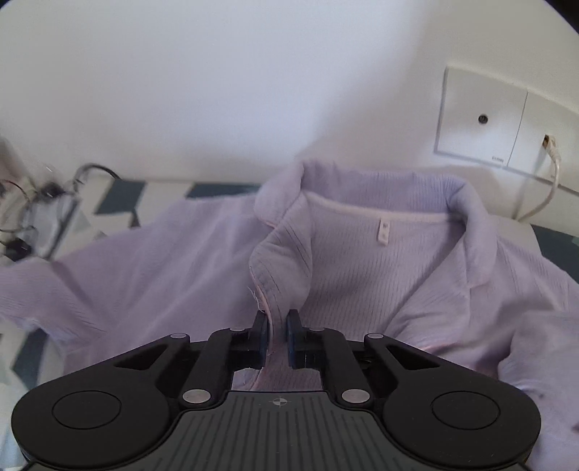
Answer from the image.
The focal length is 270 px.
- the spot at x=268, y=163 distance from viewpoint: 31.1 cm.
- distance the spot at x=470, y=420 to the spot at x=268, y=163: 31.0 cm.
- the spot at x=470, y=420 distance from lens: 3.9 cm.
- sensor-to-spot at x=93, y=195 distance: 35.3 cm.
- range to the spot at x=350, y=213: 18.7 cm.
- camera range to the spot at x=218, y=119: 28.4 cm.
